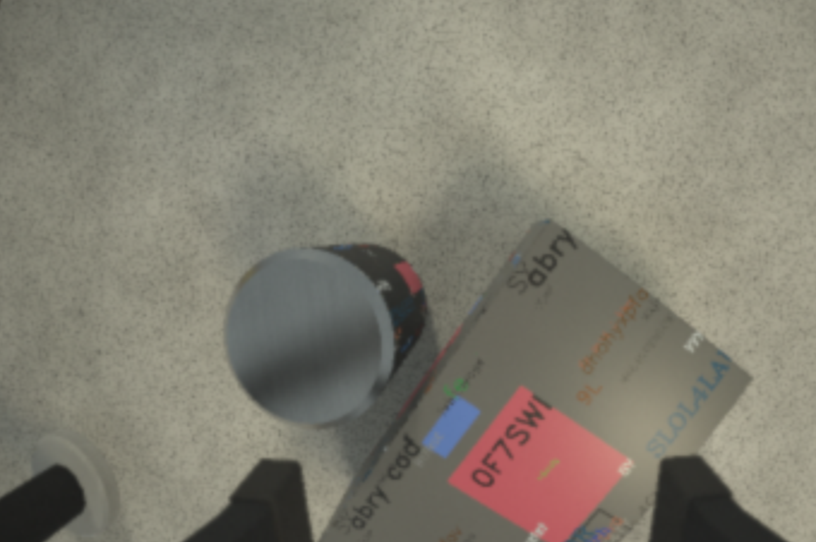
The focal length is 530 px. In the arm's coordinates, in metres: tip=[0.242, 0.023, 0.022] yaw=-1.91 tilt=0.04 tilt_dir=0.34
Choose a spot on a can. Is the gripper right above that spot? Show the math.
Can: at (322, 329)
Going straight down, the gripper lands at: (487, 372)
Error right in the picture ≈ -0.062 m
Error up in the picture ≈ 0.022 m
Picture right, in the arm's axes = (cos(yaw), sin(yaw)) = (cos(-1.91), sin(-1.91)) = (-0.333, -0.943)
Picture up, in the arm's axes = (-sin(yaw), cos(yaw)) = (0.943, -0.333)
Move = error right × picture right + error up × picture up = -0.062 × (-0.333, -0.943) + 0.022 × (0.943, -0.333) = (0.041, 0.051) m
New position = tip + move = (0.242, 0.023) + (0.041, 0.051) = (0.283, 0.074) m
Distance to move = √(0.041² + 0.051²) = 0.065 m
Lined up (within 0.02 m)? 0.065 ≥ 0.02, so no
